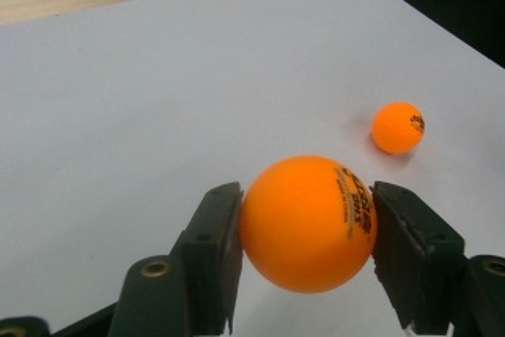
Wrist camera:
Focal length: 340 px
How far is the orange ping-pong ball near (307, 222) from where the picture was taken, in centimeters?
7.4 centimeters, roughly.
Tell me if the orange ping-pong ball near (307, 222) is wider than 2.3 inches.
no
